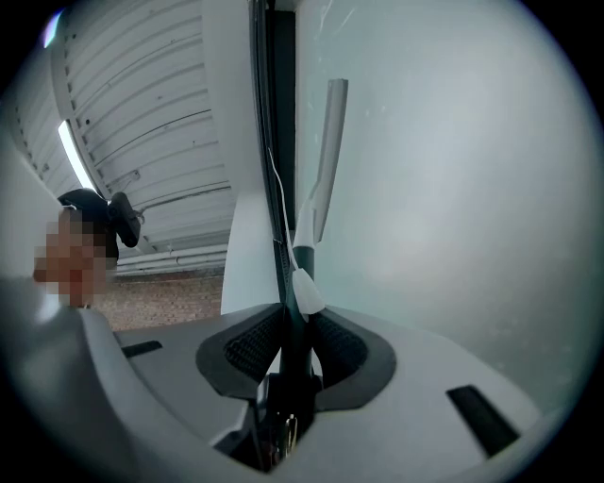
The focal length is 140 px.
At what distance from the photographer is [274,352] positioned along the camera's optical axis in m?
0.088

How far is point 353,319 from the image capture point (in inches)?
2.92

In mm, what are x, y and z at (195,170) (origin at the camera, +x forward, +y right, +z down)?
(1208, -1081, -699)

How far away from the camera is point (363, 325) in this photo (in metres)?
0.066

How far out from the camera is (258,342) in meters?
0.069

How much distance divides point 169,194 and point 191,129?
32.32 inches

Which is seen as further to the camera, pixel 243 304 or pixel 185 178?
pixel 185 178

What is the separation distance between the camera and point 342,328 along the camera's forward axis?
67mm

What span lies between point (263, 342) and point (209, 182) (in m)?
1.722

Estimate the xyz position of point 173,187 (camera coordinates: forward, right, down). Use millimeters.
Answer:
(1255, -1441, -571)

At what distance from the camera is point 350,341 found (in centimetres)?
6.1

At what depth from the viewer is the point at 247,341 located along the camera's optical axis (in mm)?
61

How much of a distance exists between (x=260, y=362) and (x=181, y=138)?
67.65 inches

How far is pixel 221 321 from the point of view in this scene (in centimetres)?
6.3

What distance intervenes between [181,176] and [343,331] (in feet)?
6.115

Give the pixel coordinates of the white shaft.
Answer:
(326, 159)

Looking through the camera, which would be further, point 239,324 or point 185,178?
point 185,178

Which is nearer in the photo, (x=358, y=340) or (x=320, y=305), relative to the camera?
(x=358, y=340)
